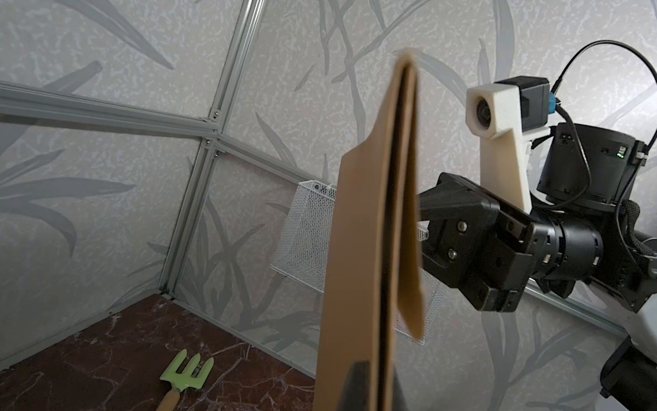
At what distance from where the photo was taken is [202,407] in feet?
1.958

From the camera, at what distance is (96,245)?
0.676 m

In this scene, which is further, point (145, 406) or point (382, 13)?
point (382, 13)

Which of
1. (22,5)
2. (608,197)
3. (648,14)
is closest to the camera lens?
(608,197)

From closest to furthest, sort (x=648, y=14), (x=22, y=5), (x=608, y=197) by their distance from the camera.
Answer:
(x=608, y=197) < (x=22, y=5) < (x=648, y=14)

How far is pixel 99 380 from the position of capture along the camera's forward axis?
586 mm

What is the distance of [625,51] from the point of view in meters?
0.551

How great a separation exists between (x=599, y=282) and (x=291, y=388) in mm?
601

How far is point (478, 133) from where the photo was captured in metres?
0.218

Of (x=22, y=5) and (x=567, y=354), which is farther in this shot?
(x=567, y=354)

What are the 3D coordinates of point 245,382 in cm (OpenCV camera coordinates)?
(-15.5, 32.2, 67.0)

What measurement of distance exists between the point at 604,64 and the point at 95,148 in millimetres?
945

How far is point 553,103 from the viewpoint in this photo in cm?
20.7

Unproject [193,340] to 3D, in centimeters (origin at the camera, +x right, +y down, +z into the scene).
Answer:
(-27.3, 26.2, 73.0)

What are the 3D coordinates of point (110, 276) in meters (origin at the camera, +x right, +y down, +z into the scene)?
(-0.437, 0.133, 0.735)

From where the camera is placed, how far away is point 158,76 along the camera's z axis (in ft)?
2.079

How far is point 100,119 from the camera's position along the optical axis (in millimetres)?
528

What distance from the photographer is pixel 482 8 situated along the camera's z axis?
61.8 cm

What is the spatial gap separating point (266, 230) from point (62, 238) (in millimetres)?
361

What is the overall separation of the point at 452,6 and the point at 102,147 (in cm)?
70.4

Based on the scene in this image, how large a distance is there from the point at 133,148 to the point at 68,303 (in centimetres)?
28.9

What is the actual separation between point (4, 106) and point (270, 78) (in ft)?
1.499
